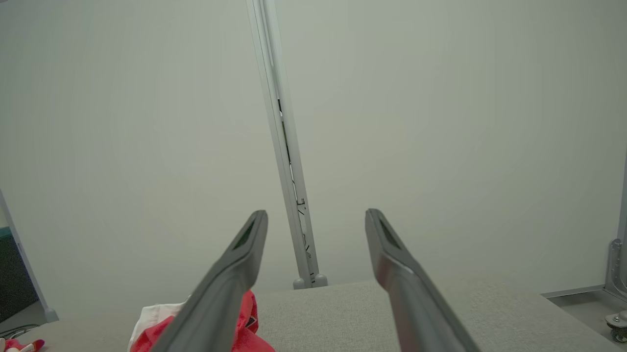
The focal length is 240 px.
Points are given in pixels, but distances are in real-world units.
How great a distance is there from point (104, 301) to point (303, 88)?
988 mm

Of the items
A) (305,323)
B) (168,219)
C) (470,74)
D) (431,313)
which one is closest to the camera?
(431,313)

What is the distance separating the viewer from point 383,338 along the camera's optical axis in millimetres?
330

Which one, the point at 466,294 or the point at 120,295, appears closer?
the point at 466,294

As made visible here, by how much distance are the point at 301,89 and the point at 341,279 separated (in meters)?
0.60

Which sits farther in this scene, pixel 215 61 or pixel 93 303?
pixel 93 303

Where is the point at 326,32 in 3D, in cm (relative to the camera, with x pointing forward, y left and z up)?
(66.1, -3.8, 39.5)

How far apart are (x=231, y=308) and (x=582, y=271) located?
1.10 m

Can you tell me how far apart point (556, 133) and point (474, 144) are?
9.09 inches

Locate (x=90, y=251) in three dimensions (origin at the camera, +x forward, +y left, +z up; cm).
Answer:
(78.6, 74.6, -25.3)

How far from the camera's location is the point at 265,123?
70.6 cm

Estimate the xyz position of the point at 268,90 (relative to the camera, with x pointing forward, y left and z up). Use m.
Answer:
(0.687, 0.126, 0.243)

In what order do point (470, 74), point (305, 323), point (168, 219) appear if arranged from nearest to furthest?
point (305, 323)
point (470, 74)
point (168, 219)

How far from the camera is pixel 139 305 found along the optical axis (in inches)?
31.28

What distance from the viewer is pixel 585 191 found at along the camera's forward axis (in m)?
0.67

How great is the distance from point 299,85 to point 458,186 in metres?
0.55

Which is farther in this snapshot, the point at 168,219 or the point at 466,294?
the point at 168,219

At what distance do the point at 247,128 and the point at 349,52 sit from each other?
0.36 m

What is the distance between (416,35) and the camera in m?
0.65

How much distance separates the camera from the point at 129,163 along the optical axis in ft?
2.42

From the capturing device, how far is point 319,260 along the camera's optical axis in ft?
2.54

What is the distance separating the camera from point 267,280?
0.78 meters

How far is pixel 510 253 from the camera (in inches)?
28.39
